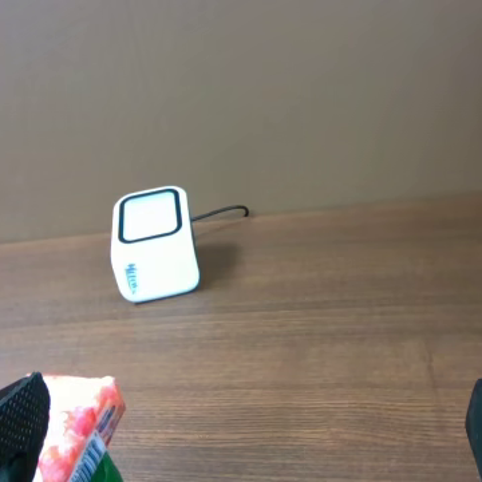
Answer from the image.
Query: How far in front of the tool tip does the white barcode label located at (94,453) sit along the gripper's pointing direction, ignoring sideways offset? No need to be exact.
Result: Approx. 0.06 metres.
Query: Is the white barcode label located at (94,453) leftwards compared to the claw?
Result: yes
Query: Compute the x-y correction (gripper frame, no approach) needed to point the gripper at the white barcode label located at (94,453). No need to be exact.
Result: Left: 0.07 metres, down: 0.10 metres.
